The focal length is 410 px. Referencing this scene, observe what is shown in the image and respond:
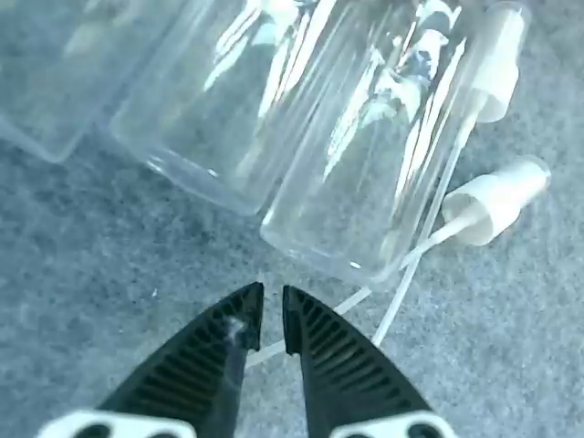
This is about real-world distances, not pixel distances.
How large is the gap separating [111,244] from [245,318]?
4.5cm

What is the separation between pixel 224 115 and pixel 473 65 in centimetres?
10.1

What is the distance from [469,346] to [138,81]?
0.511 feet

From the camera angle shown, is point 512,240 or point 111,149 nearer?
point 111,149

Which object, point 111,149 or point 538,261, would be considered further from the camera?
point 538,261

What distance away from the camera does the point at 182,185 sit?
126 millimetres

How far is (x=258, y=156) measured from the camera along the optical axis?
5.25 inches

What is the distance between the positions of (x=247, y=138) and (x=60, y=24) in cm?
5.9

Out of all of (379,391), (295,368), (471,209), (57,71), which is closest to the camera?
(379,391)

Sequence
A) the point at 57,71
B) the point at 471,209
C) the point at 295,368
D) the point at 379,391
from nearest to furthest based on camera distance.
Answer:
the point at 379,391
the point at 57,71
the point at 295,368
the point at 471,209

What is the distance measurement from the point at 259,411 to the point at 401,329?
59 mm

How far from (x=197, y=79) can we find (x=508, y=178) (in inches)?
5.00

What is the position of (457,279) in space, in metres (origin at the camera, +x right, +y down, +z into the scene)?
(0.062, 0.024, 0.164)

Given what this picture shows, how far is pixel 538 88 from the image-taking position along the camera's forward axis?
0.568 feet

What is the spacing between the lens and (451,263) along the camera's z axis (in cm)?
16.3

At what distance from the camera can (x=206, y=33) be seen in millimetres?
126

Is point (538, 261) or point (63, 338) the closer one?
point (63, 338)

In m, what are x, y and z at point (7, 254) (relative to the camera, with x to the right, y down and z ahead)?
(-0.079, 0.009, 0.110)

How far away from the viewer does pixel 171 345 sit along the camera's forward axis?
0.10 metres

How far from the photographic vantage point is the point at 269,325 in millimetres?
138

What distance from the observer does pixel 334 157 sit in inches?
5.63

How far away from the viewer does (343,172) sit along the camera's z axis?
14.4 centimetres

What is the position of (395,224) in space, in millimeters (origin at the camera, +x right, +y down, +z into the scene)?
(35, 2, 153)
